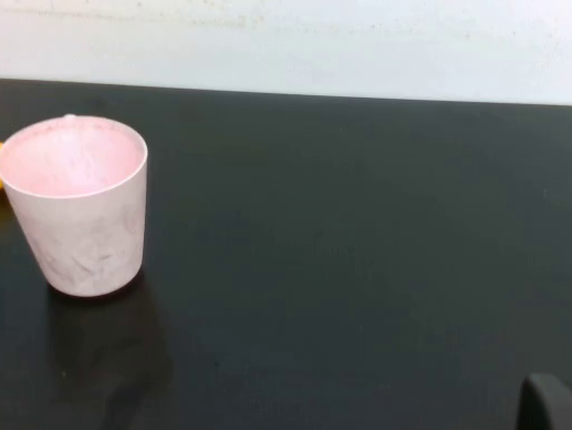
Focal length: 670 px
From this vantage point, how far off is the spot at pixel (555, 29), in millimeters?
Roughly 645mm.
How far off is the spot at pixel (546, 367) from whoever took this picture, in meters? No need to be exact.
Close to 0.41m.
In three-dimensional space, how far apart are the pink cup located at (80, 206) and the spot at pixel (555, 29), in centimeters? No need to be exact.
I get 49cm.
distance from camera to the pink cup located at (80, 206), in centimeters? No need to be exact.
About 37cm.
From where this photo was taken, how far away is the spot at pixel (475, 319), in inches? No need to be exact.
Depth: 17in.
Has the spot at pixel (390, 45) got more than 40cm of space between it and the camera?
yes
